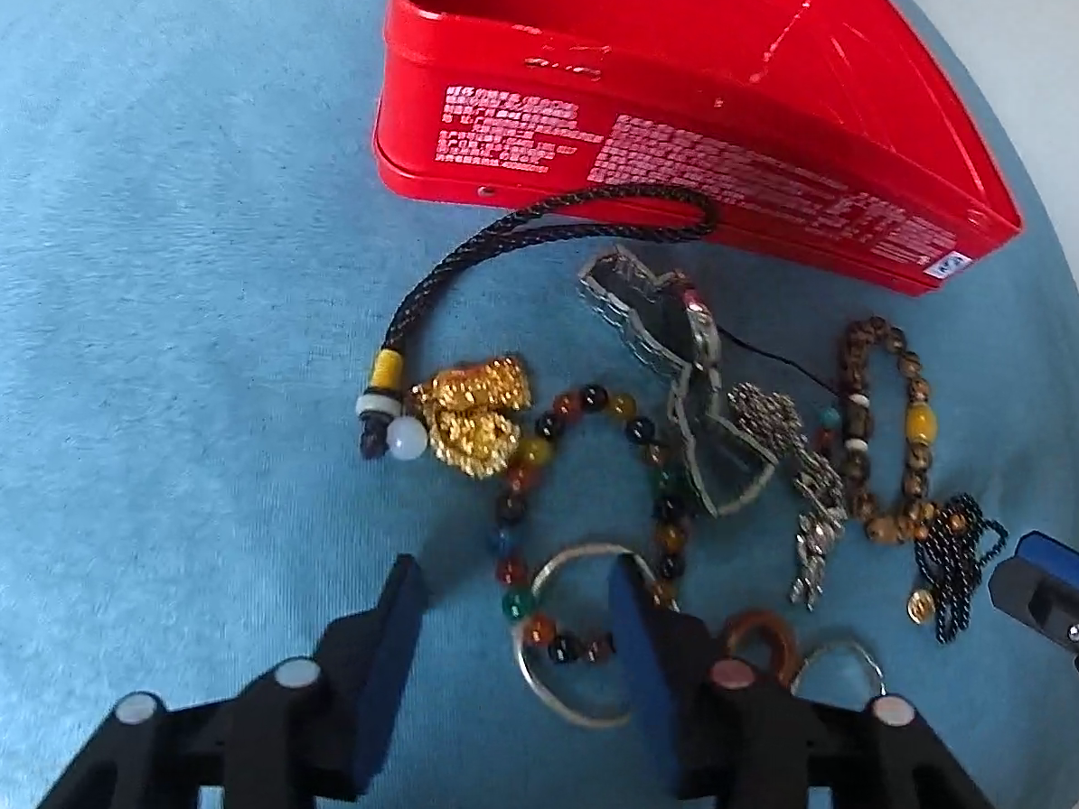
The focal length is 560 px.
The true width of the gold charm at (475, 413) is 2.8cm.
Between the metal watch at (688, 376) and the red tin at (661, 69), the one closer to the camera is the red tin.
The z-distance from the camera to the gold charm at (475, 413) is 13.9cm.
